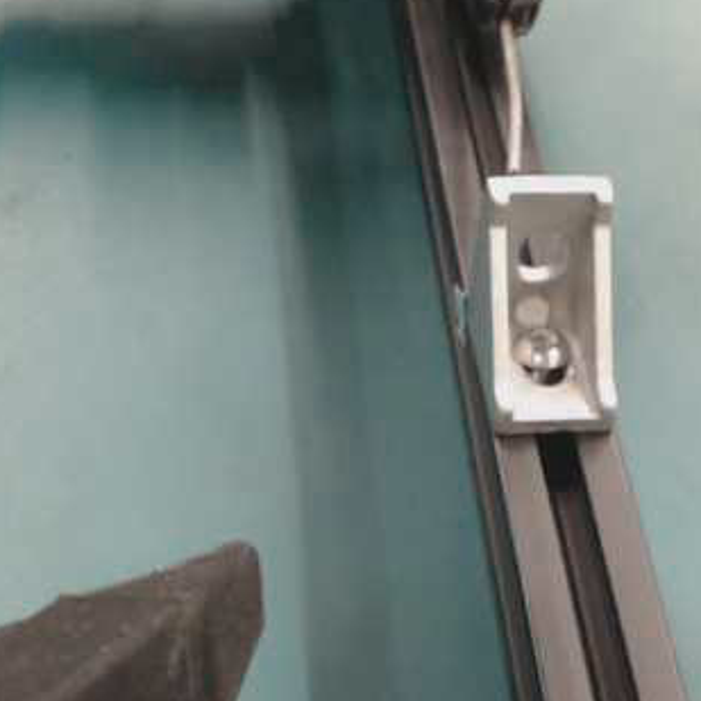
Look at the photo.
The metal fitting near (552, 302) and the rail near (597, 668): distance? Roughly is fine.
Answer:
Approx. 63 mm.
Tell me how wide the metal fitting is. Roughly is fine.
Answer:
Approx. 18 mm.
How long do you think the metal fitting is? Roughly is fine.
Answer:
Approx. 37 mm.
